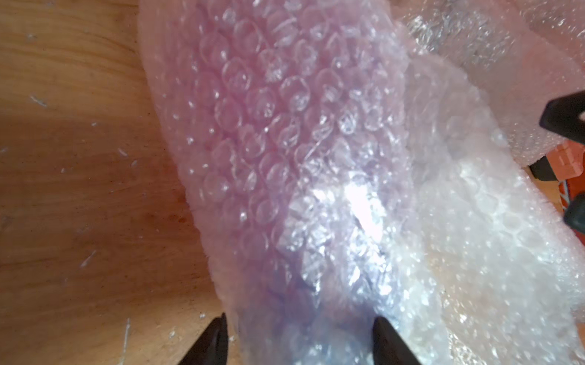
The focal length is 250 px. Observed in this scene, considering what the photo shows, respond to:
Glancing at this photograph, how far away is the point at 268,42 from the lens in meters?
0.072

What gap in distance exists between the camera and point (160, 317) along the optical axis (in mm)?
134

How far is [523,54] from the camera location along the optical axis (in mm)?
187

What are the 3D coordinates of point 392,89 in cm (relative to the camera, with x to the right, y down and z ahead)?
(3.3, -2.9, 8.2)

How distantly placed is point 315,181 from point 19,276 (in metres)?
0.137

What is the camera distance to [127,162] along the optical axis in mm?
138

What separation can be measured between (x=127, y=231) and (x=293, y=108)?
0.376ft

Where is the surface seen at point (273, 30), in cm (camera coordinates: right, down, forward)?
(-0.5, -4.0, 7.1)

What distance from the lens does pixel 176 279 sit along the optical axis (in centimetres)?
14.0

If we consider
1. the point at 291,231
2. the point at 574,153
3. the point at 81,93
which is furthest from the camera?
the point at 574,153

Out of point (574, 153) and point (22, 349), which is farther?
point (574, 153)

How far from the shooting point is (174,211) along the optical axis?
14.5 cm

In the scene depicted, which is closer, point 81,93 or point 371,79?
point 371,79

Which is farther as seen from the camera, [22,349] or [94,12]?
[94,12]

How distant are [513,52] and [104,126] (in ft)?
0.897

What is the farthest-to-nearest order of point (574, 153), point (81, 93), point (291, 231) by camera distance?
point (574, 153) → point (81, 93) → point (291, 231)

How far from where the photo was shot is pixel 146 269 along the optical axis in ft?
0.440

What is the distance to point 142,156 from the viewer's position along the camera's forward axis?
14.2cm

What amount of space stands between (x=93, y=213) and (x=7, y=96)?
6.1 cm

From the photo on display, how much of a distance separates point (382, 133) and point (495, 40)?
16.3 centimetres

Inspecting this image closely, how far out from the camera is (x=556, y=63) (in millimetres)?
217

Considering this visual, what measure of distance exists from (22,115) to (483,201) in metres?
0.246

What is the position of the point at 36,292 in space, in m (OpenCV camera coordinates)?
(-0.114, 0.046, 0.114)
